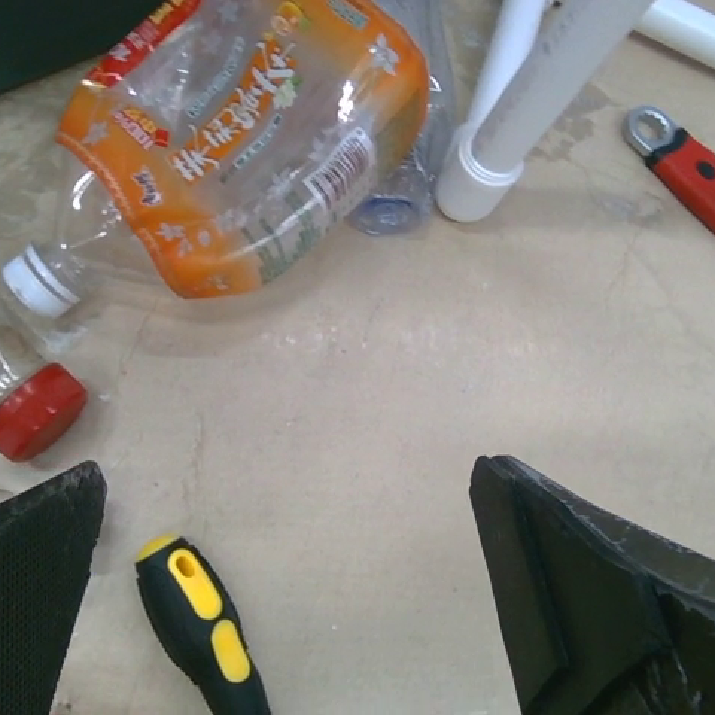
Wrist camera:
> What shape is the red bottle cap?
A short cylinder.
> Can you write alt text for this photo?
A gripper's dark jaws over a beige surface with plastic bottles, white pipes and hand tools.
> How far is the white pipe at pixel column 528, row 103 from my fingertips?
roughly 19.6 cm
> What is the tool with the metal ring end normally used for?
It is normally used for turning nuts and bolts.
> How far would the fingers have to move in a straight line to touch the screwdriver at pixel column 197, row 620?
roughly 12.6 cm
